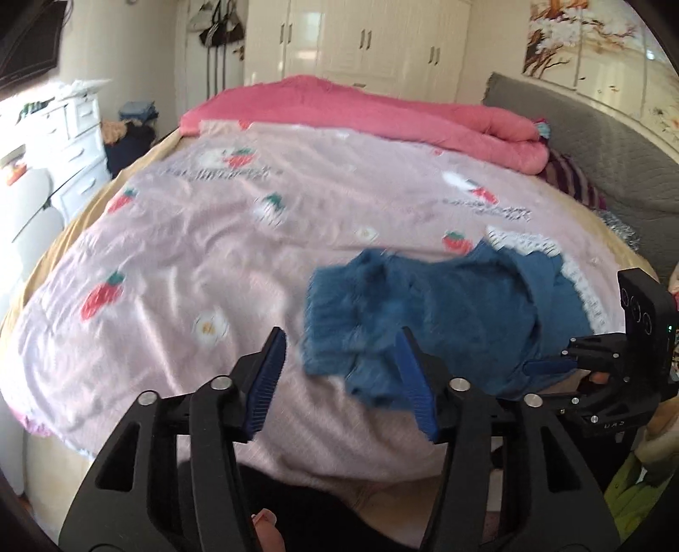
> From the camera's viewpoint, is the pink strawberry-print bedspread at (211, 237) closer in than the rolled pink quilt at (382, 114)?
yes
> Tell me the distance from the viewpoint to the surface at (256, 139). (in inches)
25.2
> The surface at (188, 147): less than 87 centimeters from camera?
yes
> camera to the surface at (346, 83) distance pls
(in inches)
87.9
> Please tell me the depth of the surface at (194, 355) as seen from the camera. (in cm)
19.6
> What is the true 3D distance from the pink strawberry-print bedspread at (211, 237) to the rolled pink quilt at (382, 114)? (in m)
0.701
